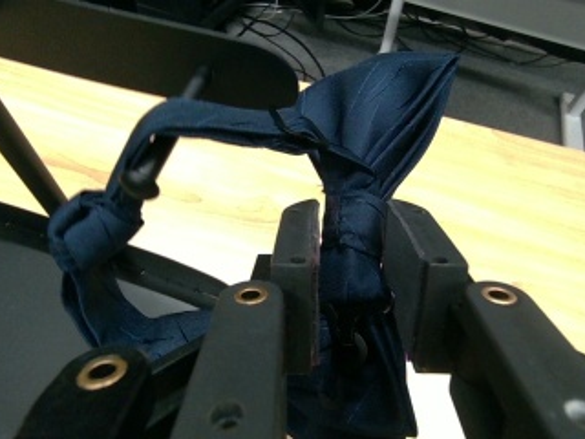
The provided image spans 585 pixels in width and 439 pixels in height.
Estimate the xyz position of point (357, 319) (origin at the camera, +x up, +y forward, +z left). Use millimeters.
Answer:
(-24, 94, -16)

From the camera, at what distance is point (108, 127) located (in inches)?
14.23

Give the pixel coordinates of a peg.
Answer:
[152,169]

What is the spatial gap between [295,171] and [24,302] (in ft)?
0.682

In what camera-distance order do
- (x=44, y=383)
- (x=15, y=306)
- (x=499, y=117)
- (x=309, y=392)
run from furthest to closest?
(x=499, y=117) > (x=15, y=306) > (x=44, y=383) > (x=309, y=392)

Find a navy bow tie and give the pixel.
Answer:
(372, 117)

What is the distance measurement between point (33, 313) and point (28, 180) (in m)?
0.104

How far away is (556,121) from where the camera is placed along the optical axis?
4.734 ft

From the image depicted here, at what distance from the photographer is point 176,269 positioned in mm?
247

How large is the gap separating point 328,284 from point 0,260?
269 mm

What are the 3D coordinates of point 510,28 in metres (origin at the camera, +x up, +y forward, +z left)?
(0.690, 1.373, -0.789)

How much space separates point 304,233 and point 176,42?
0.061m

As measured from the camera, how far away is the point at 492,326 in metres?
0.058

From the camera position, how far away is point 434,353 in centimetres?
7.6

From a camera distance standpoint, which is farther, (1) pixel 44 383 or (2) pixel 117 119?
(2) pixel 117 119

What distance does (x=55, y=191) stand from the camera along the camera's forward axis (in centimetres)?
20.5

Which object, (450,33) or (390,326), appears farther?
(450,33)

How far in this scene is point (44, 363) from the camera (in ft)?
0.772

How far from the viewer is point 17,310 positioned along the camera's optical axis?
25.4 cm
